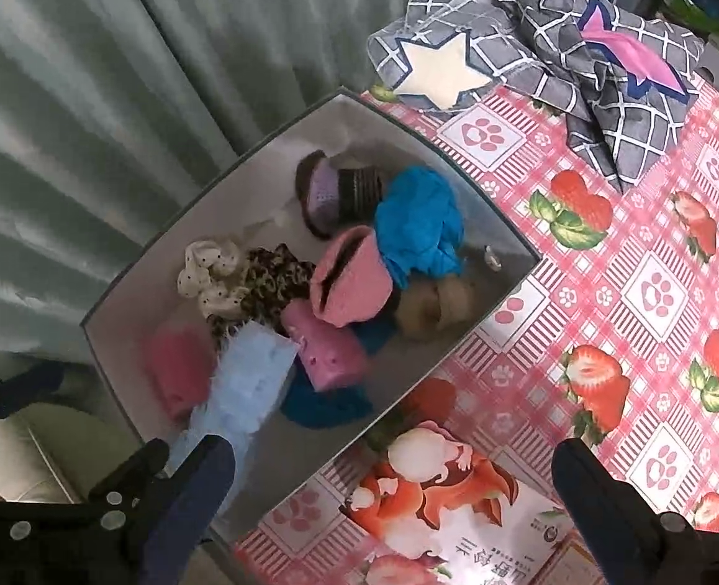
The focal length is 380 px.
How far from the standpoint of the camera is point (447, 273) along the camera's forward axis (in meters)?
0.271

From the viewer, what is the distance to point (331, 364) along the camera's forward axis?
246 mm

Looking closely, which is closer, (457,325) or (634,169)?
(457,325)

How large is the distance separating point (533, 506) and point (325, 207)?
0.899 feet

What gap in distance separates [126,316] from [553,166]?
42.8 centimetres

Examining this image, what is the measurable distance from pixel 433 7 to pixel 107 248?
0.765m

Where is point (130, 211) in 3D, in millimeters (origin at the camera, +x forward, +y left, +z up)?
(694, 484, 179)

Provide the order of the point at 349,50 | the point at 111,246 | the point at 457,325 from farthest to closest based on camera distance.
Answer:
the point at 349,50 > the point at 111,246 > the point at 457,325

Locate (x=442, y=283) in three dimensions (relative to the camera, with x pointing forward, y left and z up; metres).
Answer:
(0.268, -0.059, 0.007)

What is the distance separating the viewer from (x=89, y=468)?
0.571m

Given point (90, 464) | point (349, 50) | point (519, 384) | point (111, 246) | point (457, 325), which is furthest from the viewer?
point (349, 50)

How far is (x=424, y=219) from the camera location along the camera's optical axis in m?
0.236

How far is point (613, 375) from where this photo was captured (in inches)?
11.24

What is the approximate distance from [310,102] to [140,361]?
2.709 feet

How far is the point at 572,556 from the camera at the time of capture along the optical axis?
0.598ft

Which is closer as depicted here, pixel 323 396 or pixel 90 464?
pixel 323 396

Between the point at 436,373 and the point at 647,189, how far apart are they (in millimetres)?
320

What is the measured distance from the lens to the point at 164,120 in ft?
2.043

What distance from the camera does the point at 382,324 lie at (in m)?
0.304

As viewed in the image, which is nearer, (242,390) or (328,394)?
(242,390)

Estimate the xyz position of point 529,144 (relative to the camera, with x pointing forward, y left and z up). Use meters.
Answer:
(0.353, -0.174, 0.159)

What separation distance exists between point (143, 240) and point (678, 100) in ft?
3.237

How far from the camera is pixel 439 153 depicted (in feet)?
0.823
